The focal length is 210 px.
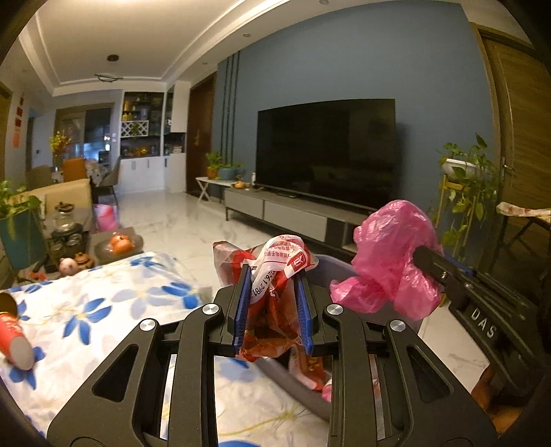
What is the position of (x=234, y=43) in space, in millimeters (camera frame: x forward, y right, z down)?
(2066, -546, -2428)

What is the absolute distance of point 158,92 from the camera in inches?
139.14

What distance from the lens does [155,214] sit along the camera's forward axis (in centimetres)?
252.8

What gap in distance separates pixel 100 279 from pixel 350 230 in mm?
1339

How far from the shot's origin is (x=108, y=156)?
324.9 centimetres

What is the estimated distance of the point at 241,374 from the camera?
0.570 feet

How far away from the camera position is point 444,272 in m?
0.097

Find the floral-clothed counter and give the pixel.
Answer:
[103,309]

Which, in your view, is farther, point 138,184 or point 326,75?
point 138,184

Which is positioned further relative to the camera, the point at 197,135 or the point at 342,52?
the point at 197,135

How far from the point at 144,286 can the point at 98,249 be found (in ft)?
1.808

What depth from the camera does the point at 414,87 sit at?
1.054m

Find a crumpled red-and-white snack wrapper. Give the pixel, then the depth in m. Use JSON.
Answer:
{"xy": [276, 275], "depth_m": 0.105}

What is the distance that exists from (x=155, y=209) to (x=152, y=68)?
9.180ft

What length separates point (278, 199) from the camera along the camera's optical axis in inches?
71.68

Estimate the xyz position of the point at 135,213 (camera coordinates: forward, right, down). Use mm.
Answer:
(2531, -1985, -104)

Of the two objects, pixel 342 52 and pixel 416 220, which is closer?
pixel 416 220

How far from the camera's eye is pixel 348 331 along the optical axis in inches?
2.52

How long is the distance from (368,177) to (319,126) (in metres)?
0.599

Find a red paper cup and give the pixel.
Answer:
(14,344)
